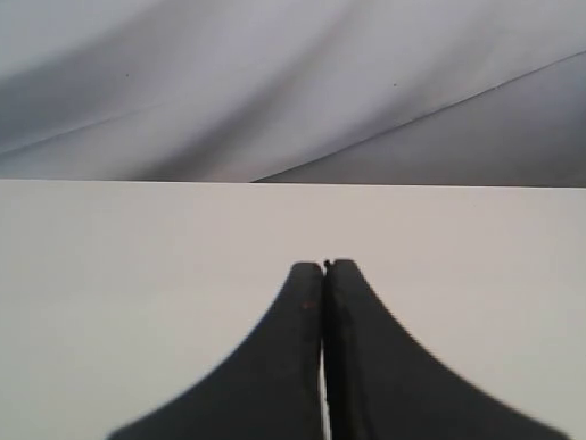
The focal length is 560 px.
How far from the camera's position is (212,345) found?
1.465ft

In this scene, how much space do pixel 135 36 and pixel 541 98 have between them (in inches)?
26.80

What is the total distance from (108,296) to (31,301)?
62 millimetres

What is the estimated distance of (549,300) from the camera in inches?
19.62

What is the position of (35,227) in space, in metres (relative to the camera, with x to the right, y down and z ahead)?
(-0.271, 0.007, 0.613)

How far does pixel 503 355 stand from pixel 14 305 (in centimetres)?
40.1

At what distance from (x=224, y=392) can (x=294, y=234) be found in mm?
530

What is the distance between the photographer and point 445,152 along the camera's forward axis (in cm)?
99.2

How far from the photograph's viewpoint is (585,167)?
1028mm

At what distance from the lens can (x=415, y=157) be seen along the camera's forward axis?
0.992 metres

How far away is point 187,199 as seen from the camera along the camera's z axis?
0.673 metres

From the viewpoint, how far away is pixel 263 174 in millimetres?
978

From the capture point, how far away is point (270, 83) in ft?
2.935

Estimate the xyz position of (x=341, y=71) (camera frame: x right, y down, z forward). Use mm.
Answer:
(80, -243, 895)

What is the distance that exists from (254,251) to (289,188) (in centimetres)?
15.8

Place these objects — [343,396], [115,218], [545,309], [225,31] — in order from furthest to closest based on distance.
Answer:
1. [225,31]
2. [115,218]
3. [545,309]
4. [343,396]

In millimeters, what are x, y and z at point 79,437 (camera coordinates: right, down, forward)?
(-134, 135, 374)

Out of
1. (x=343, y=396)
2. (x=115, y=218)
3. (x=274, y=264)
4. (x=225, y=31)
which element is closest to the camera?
(x=343, y=396)

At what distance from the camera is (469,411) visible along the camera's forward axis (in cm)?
6.4

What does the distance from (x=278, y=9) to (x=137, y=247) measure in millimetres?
458

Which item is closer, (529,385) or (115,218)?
(529,385)

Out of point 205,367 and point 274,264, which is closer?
point 205,367

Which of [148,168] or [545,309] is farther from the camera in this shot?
[148,168]
